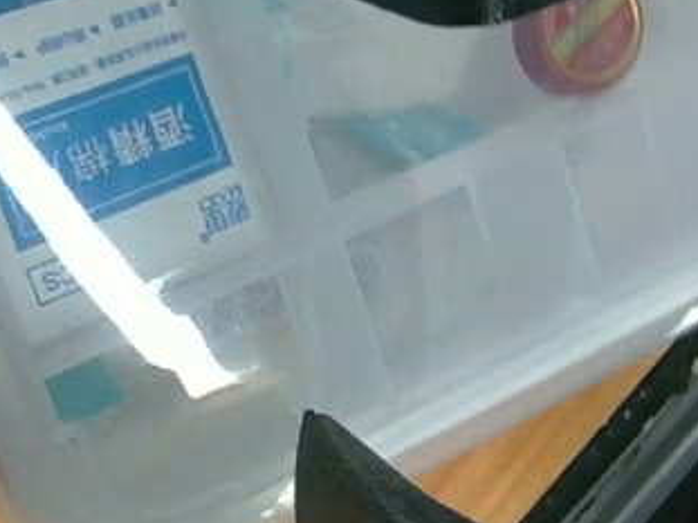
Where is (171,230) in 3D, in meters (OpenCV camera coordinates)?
(-0.029, -0.005, 0.159)

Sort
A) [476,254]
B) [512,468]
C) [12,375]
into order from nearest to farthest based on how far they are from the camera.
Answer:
1. [12,375]
2. [476,254]
3. [512,468]

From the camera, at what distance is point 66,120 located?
0.489 ft

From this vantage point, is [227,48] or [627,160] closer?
[227,48]

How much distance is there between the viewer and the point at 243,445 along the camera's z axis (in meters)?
0.16

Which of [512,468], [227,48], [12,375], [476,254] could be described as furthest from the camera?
[512,468]

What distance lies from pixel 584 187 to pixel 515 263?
20 millimetres

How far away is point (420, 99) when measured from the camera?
17.6 centimetres

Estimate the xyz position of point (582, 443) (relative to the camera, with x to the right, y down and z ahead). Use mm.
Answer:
(78, 63, 356)

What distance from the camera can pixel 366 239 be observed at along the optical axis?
0.17 meters

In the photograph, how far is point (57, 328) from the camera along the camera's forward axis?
5.81 inches

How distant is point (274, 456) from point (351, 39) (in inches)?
2.83

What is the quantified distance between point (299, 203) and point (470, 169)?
0.03 m

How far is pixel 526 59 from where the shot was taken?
185 millimetres

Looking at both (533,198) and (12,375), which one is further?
(533,198)

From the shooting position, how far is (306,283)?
170 mm

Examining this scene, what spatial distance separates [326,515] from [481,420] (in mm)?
61

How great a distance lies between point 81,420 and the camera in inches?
5.88

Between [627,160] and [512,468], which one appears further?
[512,468]

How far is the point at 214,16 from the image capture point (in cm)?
16.1

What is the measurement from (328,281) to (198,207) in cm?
2.7

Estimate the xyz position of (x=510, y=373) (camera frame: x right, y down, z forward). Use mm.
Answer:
(28, 20, 183)

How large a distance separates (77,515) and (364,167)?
0.251ft
